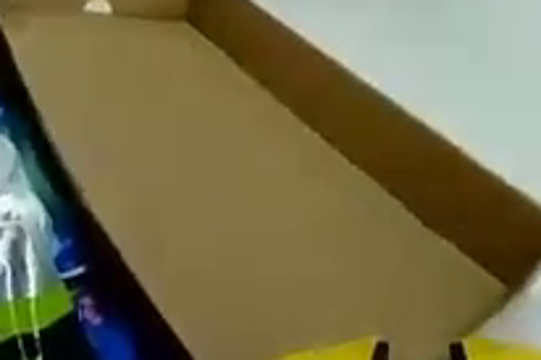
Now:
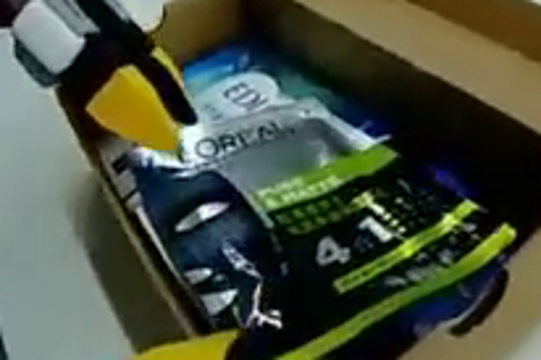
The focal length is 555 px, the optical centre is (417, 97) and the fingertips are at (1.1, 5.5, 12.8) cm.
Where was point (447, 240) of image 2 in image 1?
out of view
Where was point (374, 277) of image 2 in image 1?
out of view
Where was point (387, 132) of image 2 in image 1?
[81, 263]
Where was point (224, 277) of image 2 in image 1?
out of view
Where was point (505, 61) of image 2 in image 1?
[290, 151]
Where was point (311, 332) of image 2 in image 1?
out of view
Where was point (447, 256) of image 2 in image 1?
out of view
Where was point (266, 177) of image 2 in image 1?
out of view
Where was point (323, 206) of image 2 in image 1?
out of view
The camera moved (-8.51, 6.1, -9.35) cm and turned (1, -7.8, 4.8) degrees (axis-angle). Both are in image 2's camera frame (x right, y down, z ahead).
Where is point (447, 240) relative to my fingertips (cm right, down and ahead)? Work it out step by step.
Same point in image 1: out of view, so can't triangulate
Depth by eye ≈ 22.0 cm
Right of the camera = (x − centre x) × depth ÷ focal length = (447 − 417) × 22.0 ÷ 555 = 1.2 cm
Down from the camera = (y − centre y) × depth ÷ focal length = (240 − 97) × 22.0 ÷ 555 = 5.7 cm
Offset = (right, down, depth) − fingertips = (1.2, 5.7, 22.0) − (1.1, 5.5, 12.8) = (0.1, 0.2, 9.2) cm
Between the fingers? no
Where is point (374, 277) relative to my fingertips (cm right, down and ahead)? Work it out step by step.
Same point in image 1: out of view, so can't triangulate
Depth by eye ≈ 20.1 cm
Right of the camera ≈ -1.6 cm
Down from the camera ≈ 6.8 cm
Offset = (right, down, depth) − fingertips = (-1.6, 6.8, 20.1) − (1.1, 5.5, 12.8) = (-2.7, 1.3, 7.3) cm
Between the fingers? no
